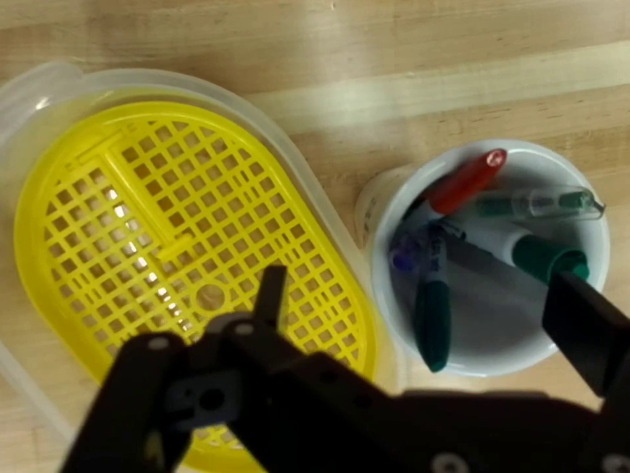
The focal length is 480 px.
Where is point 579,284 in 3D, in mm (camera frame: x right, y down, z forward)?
(80, 14, 142)

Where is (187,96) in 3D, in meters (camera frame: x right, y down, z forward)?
(-0.069, -0.076, 0.264)

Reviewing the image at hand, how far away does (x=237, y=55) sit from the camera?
28.1cm

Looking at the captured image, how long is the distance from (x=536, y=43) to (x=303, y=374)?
283mm

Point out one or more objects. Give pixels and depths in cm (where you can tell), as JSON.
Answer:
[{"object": "cup", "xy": [495, 322]}, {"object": "yellow grid insert", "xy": [194, 217], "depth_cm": 28.2}]

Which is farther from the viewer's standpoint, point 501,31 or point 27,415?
point 27,415

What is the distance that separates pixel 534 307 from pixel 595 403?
202mm

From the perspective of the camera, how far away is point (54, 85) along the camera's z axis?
27.4 centimetres

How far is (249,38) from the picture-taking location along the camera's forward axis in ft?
0.919

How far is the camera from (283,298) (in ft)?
0.445

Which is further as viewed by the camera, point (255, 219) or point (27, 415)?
point (27, 415)

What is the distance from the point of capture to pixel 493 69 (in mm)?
293

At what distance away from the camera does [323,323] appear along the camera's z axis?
0.305 metres

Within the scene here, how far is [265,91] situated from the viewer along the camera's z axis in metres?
0.286

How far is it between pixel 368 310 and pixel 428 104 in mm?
133

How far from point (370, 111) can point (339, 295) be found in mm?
115

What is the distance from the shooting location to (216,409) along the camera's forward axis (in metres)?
0.116

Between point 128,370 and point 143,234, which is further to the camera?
point 143,234
